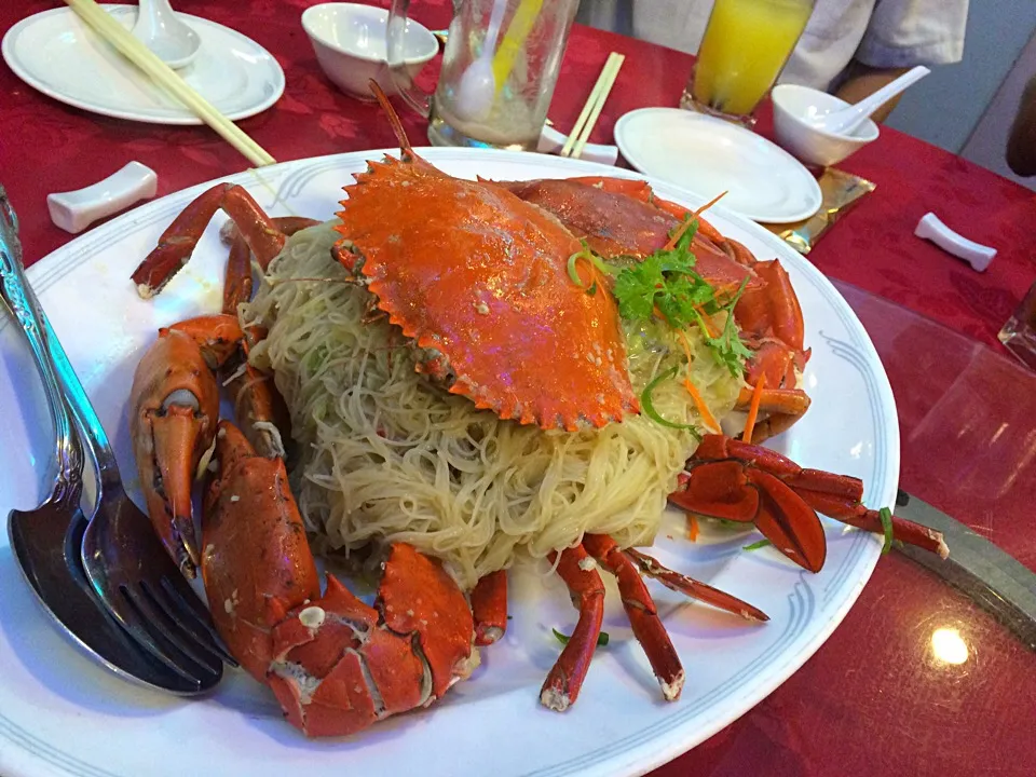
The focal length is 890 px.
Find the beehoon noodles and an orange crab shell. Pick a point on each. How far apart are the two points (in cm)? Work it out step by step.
Beehoon noodles: pixel (457, 444), depth: about 40.9 cm
Orange crab shell: pixel (487, 294), depth: about 39.5 cm
Difference in the image plane: about 6.9 cm
Depth difference = 40.9 - 39.5 = 1.4 cm
Distance = sqrt(difference in the image plane^2 + depth difference^2) = sqrt(6.9^2 + 1.4^2) = 7.0 cm
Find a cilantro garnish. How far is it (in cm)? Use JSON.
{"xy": [681, 298], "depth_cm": 44.9}
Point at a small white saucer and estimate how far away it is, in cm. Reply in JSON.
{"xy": [719, 162], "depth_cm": 68.1}
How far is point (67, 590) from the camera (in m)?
0.311
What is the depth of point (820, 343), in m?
0.504
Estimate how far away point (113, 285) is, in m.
0.421
